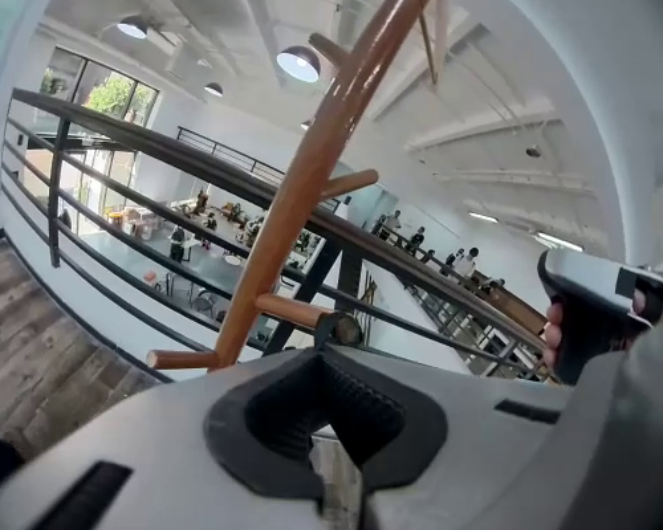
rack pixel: x=314, y=166
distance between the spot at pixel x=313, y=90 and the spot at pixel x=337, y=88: 19 feet
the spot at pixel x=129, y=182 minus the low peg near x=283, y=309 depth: 11 feet
